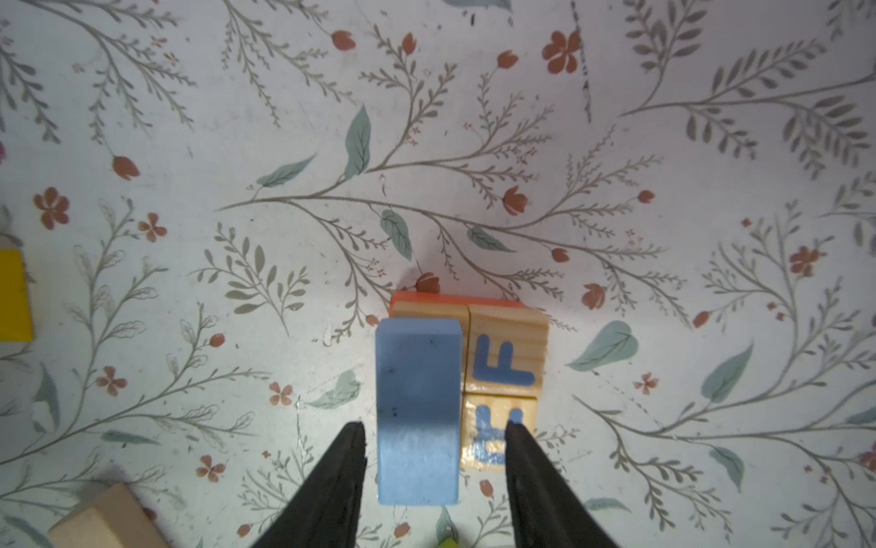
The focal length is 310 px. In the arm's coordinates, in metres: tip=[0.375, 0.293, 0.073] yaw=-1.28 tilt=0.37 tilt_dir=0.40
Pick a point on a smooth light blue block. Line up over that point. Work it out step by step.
Smooth light blue block: at (418, 343)
Where the gripper would land: (432, 424)
Offset right in the picture ≈ -0.004 m
Offset up in the picture ≈ 0.027 m
Picture right, in the arm's axes = (cos(yaw), sin(yaw)) = (cos(-1.28), sin(-1.28)) = (0.287, -0.958)
Picture up, in the arm's axes = (-sin(yaw), cos(yaw)) = (0.958, 0.287)
Move = offset right * picture right + offset up * picture up = -0.004 * (0.287, -0.958) + 0.027 * (0.958, 0.287) = (0.025, 0.012) m
Goal = tip + move = (0.375, 0.293) + (0.025, 0.012) = (0.400, 0.305) m
Length of the move = sqrt(0.025^2 + 0.012^2) = 0.028 m
Lined up before moving (within 0.02 m)? 0.028 >= 0.02, so no
